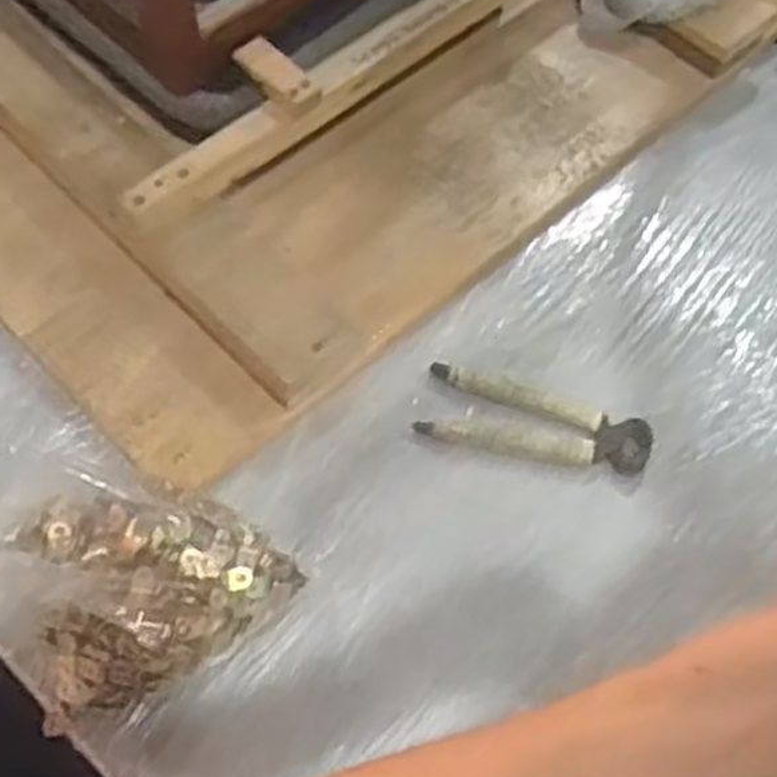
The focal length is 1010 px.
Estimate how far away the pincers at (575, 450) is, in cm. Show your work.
Edge pixels: (429, 375), (652, 428)
Actual span ≈ 19.7 cm
Span in the image = √((652 − 429)² + (428 − 375)²) = 229 px
Distance = focal length × actual span / span in the image = 1010 × 19.7 / 229 = 86.9 cm
